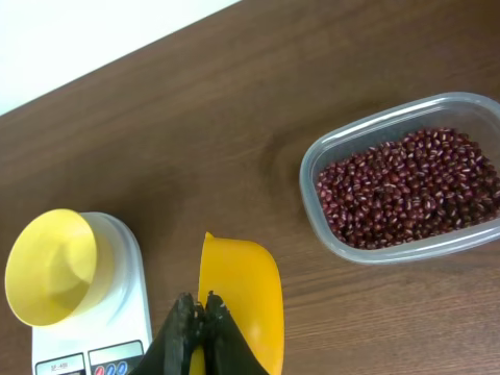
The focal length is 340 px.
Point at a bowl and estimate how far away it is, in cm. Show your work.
Position in the image: (467, 113)
Edge pixels: (399, 107), (445, 253)
Size in pixels = sqrt((445 - 399)**2 + (253 - 107)**2) = 153 px
Physical size ~ 12.2 cm
Depth = focal length * physical size / size in pixels = 340 * 12.2 / 153 = 27.1 cm
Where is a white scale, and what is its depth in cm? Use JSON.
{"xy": [96, 344], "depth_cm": 36.4}
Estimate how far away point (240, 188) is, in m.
0.391
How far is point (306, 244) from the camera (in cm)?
34.3
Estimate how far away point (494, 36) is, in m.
0.346
